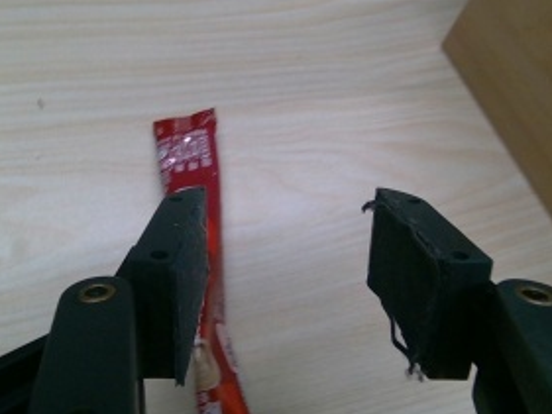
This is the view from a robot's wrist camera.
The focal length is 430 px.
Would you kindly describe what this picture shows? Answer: A long, thin red packet lies on a pale surface, partly hidden behind the left of two dark gripper fingers, with a brown object in the upper right corner.
From where the camera sits, does the surface at <301, 154> lie nearer than the surface at <315, 326>? Return JSON. Answer: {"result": false}
How far does the surface at <63, 48> lie from the point of view of this shot? (in centimetres) Return JSON. Answer: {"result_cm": 19.6}
As seen in the photo, which lies farther from the camera: the sachet at <185, 152> or the surface at <376, 26>? Return JSON. Answer: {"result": "surface at <376, 26>"}
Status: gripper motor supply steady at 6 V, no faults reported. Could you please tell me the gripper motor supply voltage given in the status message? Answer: It is 6 V.
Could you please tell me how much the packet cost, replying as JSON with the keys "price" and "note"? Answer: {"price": null, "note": "I'm sorry, the price can't be told from this photo."}
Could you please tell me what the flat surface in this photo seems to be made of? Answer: It seems to be made of light-coloured wood or a wood-effect material.
distance camera the surface at <213, 279>
(in centimetres) Return JSON. Answer: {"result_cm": 14.6}
